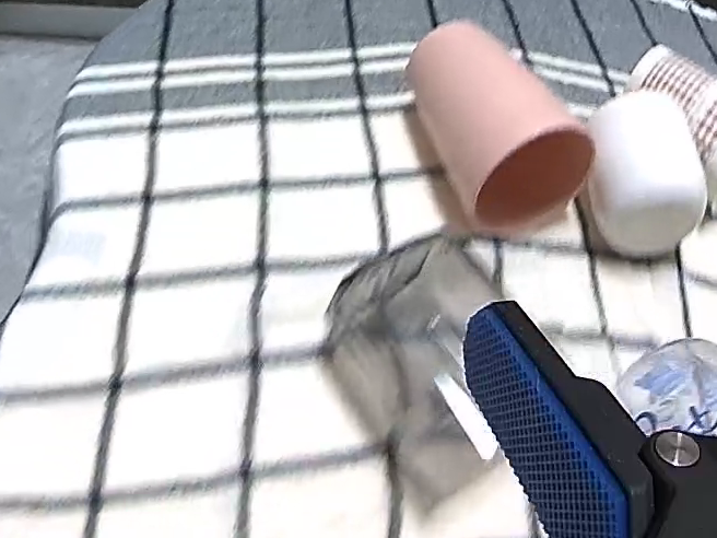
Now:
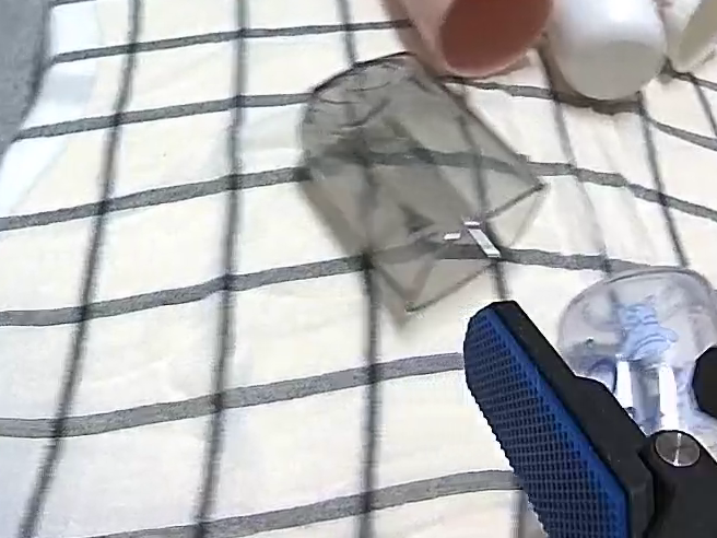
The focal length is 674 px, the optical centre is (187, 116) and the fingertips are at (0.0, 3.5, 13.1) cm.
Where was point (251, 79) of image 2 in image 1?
[274, 239]
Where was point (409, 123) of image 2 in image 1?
[437, 294]
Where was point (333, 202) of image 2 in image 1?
[358, 384]
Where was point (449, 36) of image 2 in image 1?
[485, 196]
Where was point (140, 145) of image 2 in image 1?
[155, 314]
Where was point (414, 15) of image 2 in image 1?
[447, 163]
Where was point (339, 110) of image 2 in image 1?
[367, 288]
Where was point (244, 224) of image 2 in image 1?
[264, 407]
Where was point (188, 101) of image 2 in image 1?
[207, 264]
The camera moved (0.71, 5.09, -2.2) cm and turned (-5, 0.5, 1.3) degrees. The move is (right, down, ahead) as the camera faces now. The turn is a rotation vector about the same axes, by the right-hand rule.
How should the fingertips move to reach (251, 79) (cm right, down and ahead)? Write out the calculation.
In image 1: (274, 239)
Lens distortion: small
Corrected for the turn = (274, 239) rotated by (5, -0.5, -1.3) degrees = (269, 177)
Disparity in y = 177 - 79 = 98 px
Pixels from centre = 177 - 116 = 61 px
Depth = (focal length * move down - pixels from centre * move ahead) / disparity = (674 * 5.09 - 61 * (-2.2)) / 98 = (3430.66 - (-134.2)) / 98 = 3564.86 / 98 = 36.4 cm
Right of the camera = (x - centre x) * depth / focal length = (251 - 187) * 36.4 / 674 = 3.5 cm
Down from the camera = (y - centre y) * depth / focal length = (79 - 116) * 36.4 / 674 = -2.0 cm
From the fingertips = (right, down, depth) - fingertips = (3.5, -2.0, 36.4) - (0.0, 3.5, 13.1) = (3.5, -5.5, 23.3) cm
Would closing now pinch that exact spot? no
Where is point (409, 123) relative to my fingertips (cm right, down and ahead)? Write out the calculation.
In image 1: (437, 294)
Lens distortion: too large to triangulate
Estimated depth ~ 26.0 cm
Right of the camera ~ 8.9 cm
Down from the camera ~ 0.3 cm
From the fingertips = (right, down, depth) - fingertips = (8.9, 0.3, 26.0) - (0.0, 3.5, 13.1) = (8.9, -3.2, 12.9) cm
Would closing now pinch that exact spot? no
